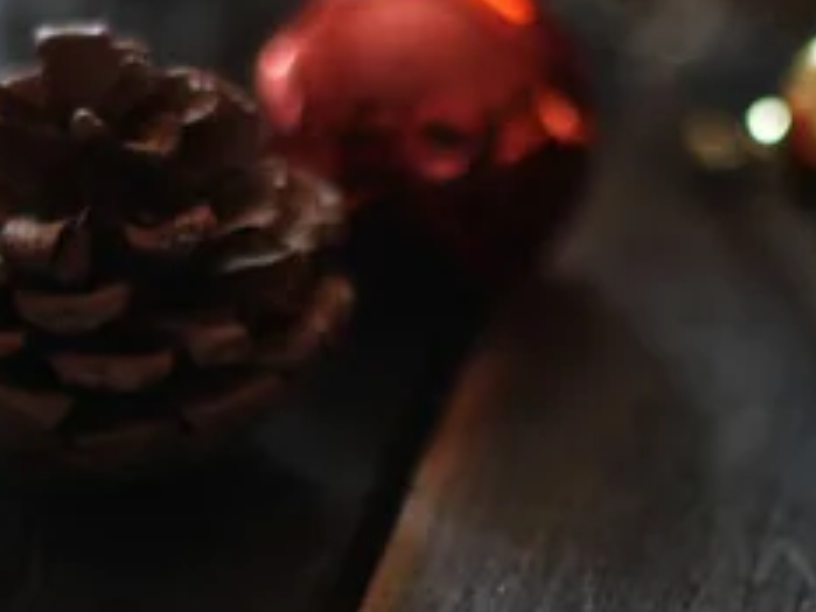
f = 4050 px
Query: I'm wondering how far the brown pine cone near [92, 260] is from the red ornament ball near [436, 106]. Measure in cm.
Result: 5.4
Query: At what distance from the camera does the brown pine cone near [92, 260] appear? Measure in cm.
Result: 33.1
